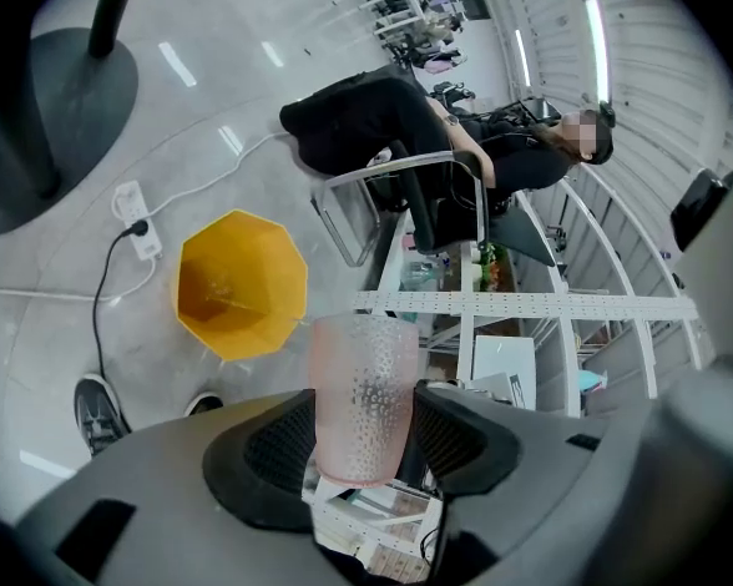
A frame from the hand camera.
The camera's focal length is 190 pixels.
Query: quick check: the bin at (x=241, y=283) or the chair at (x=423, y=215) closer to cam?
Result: Between the chair at (x=423, y=215) and the bin at (x=241, y=283), the nearer to the camera turns out to be the bin.
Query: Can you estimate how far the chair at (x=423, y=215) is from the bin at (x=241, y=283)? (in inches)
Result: Taking depth into account, the bin at (x=241, y=283) and the chair at (x=423, y=215) are 25.3 inches apart.
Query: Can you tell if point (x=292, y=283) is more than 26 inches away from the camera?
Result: no
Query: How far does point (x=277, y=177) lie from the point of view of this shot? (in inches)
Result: Point (x=277, y=177) appears at a camera distance of 23.6 inches.
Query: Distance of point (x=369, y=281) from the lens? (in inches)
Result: Point (x=369, y=281) is at a depth of 48.4 inches.
